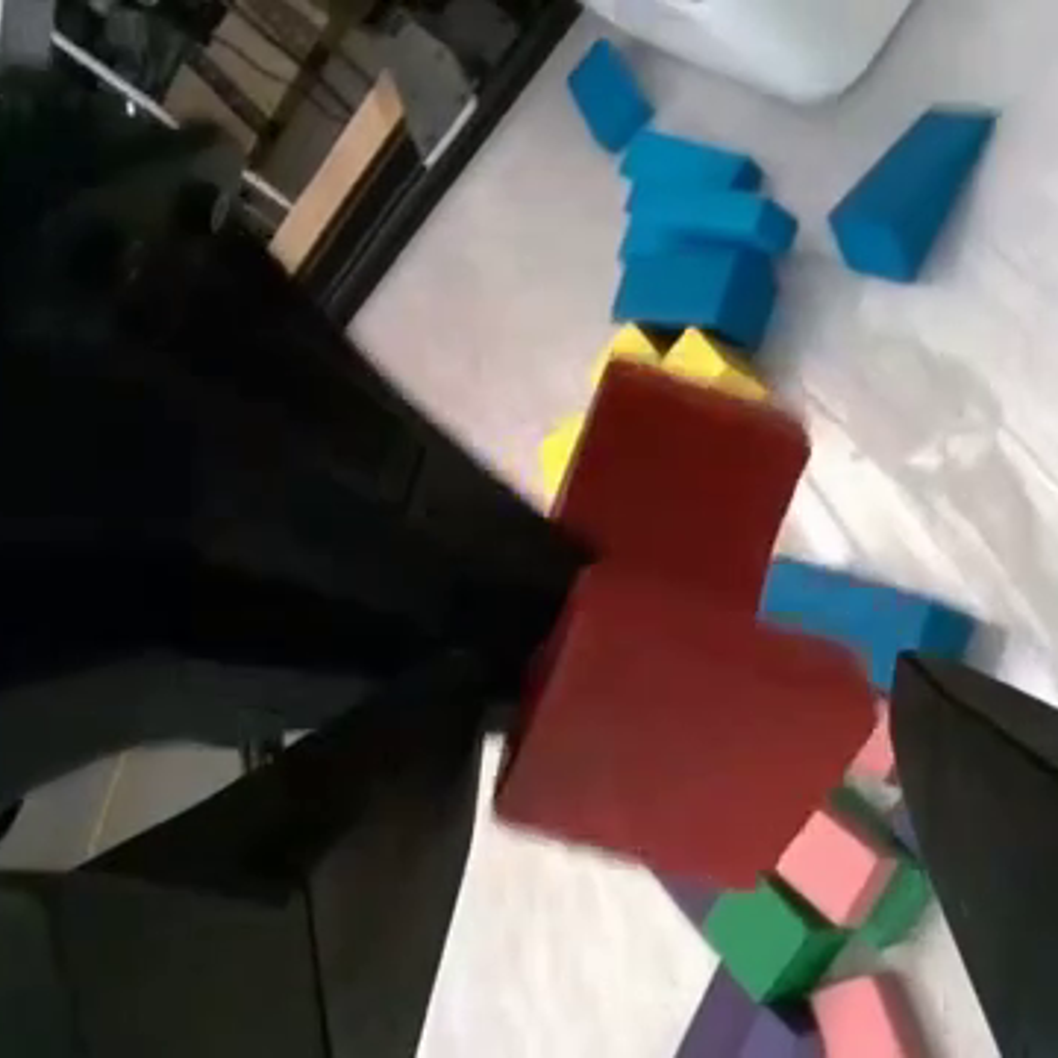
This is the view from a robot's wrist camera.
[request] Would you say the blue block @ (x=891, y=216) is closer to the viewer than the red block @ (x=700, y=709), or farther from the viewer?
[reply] farther
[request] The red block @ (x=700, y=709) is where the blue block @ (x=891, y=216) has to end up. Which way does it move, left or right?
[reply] left
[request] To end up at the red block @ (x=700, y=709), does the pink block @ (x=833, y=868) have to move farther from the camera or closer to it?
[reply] closer
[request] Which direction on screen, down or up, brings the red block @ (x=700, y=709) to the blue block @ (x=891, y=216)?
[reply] up
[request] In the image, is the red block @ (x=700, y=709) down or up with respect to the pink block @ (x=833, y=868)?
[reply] up
